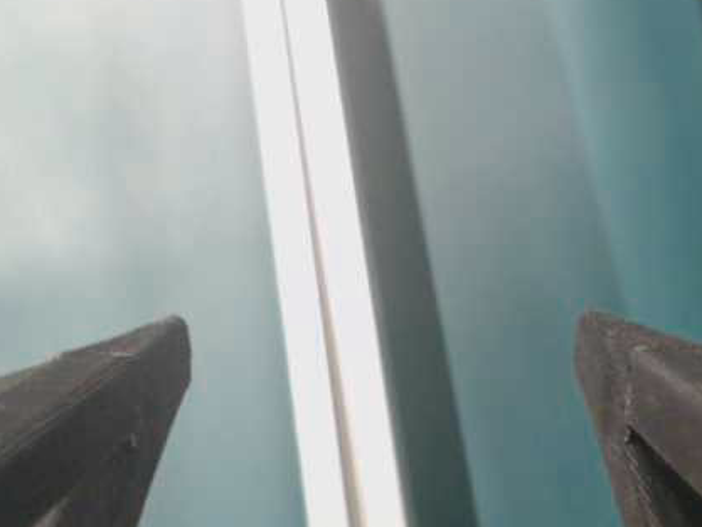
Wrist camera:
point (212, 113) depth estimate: 46.3 centimeters.
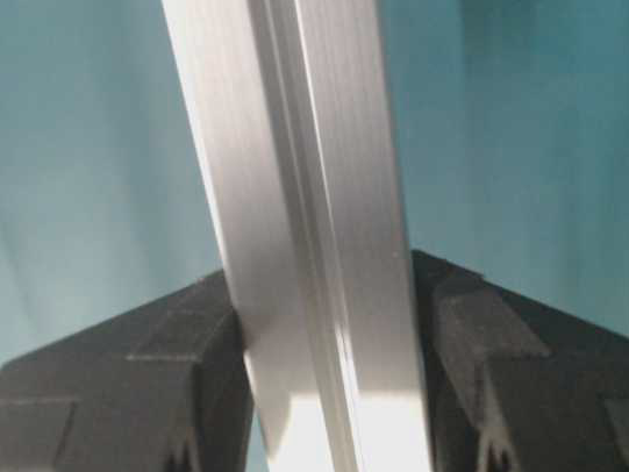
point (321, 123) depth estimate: 11.2 centimeters.
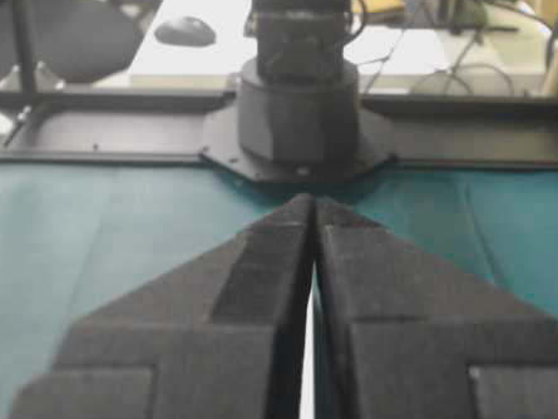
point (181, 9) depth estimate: 123.8 centimeters.
